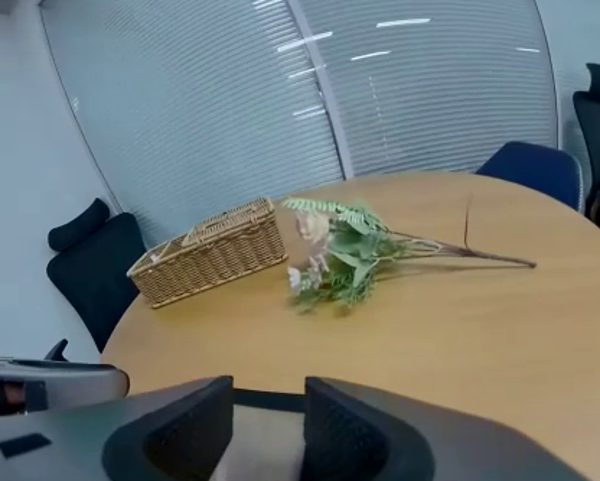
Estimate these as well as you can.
Say whether the spot at pixel column 367, row 259 sits closer to the lens than the spot at pixel column 179, row 169 does. Answer: Yes.
Say whether the spot at pixel column 250, row 93 sits closer to the lens than the spot at pixel column 397, row 370 does. Answer: No.
Say whether the spot at pixel column 147, row 197 sits closer to the lens than the spot at pixel column 214, row 257 does. Answer: No.
Estimate the camera's range to the spot at pixel column 215, row 275. Answer in inches. Answer: About 14.2 inches.
distance from the spot at pixel column 214, row 257 to the spot at pixel column 397, row 370 (inches)? Answer: About 12.2 inches.
Distance, the spot at pixel column 215, row 275 to the spot at pixel column 147, row 197 (inches)? Answer: About 29.6 inches.
